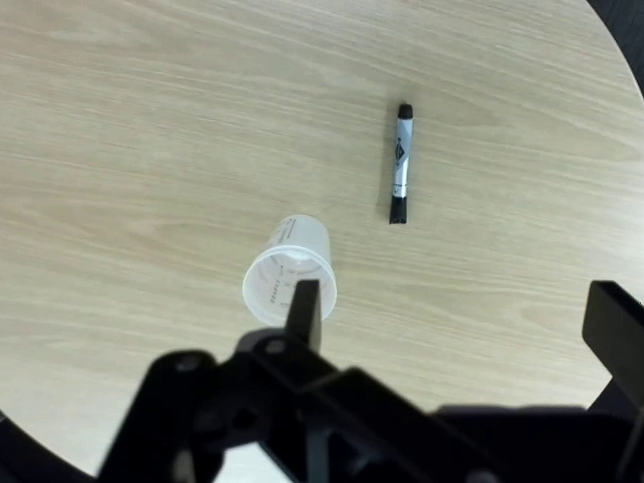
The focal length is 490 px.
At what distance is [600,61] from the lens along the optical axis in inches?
18.68

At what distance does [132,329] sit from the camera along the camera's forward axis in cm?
66.9

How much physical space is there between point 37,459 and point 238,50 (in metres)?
1.048

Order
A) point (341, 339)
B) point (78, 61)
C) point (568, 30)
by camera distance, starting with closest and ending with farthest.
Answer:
point (568, 30)
point (78, 61)
point (341, 339)

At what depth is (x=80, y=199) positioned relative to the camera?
1.908 ft

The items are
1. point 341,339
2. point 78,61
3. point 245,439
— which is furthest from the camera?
point 341,339

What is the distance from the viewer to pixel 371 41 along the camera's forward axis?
479mm

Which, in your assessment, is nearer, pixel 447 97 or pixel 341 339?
pixel 447 97

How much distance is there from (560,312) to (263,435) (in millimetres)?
596

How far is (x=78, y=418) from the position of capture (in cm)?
76.3

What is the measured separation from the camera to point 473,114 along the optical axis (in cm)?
50.6

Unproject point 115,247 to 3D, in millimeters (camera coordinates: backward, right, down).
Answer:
(-609, -245, 7)

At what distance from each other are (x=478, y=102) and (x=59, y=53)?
0.421 metres

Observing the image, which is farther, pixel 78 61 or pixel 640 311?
pixel 78 61

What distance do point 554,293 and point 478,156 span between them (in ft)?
0.704

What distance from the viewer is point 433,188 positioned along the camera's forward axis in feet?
1.793

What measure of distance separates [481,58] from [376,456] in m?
0.480

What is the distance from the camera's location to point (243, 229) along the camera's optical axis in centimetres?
58.6

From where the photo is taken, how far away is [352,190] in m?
0.553

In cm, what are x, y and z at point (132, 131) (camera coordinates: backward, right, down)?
(-53.9, -19.9, -11.7)

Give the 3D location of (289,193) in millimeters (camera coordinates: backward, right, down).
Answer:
(-560, -36, -54)

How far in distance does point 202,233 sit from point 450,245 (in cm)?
29.3

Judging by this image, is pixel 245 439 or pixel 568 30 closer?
pixel 245 439
